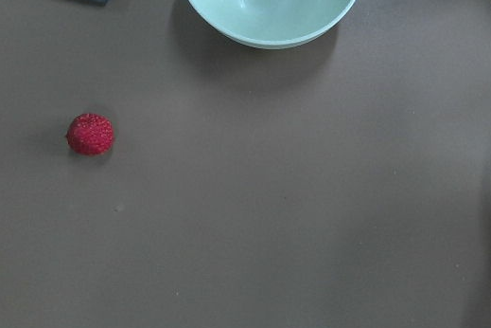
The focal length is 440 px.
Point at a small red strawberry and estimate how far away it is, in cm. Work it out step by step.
Pixel: (89, 136)
Edge pixels: (89, 113), (89, 154)
Span in the image = 154 - 113 = 41 px
Physical span ≈ 3.0 cm
Depth = focal length · physical span / span in the image = 440 · 3.0 / 41 = 32.2 cm
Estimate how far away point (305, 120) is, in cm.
34.7
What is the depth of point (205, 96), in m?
0.35
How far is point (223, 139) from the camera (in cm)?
34.1
